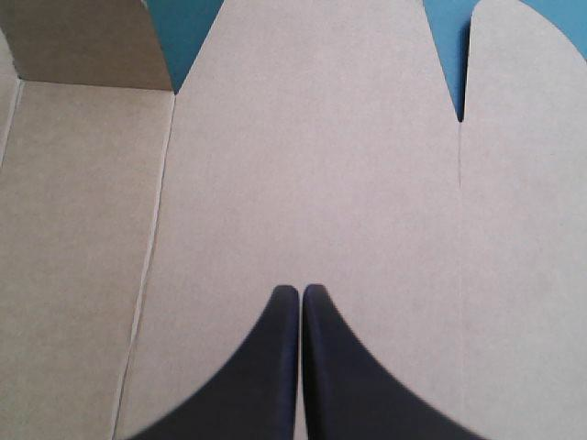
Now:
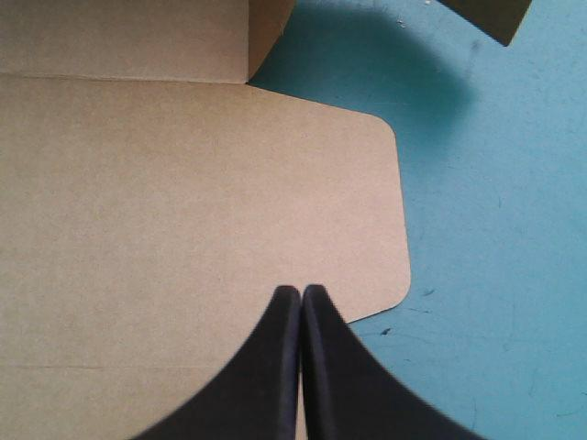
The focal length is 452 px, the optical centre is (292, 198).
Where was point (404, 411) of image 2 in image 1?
on the gripper
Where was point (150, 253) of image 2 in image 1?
out of view
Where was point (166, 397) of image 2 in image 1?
out of view
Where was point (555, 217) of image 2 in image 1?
out of view
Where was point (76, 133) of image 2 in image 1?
[49, 337]
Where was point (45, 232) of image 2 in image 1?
out of view
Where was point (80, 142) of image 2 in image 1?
[53, 350]
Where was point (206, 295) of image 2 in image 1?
out of view
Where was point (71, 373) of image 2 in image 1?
out of view
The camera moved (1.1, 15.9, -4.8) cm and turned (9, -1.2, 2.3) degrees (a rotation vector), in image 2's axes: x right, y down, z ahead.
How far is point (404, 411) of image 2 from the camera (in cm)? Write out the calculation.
Match in image 1: it moves with the camera, so can't triangulate
Depth by eye ≈ 6.6 cm
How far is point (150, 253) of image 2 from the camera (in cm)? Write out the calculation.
Match in image 1: out of view, so can't triangulate
Depth by eye ≈ 25.3 cm
